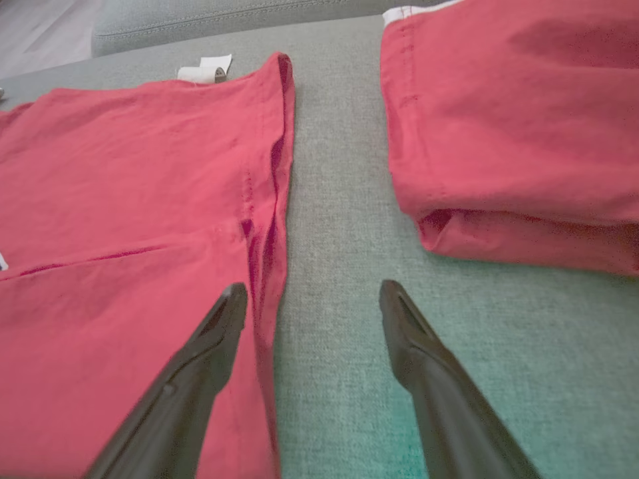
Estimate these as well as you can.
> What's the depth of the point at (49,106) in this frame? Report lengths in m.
0.217m.
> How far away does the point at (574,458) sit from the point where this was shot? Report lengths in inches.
3.9in.
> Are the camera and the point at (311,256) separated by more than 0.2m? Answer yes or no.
No.
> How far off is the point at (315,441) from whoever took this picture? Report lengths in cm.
10.7cm.
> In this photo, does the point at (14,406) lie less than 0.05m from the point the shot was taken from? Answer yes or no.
No.
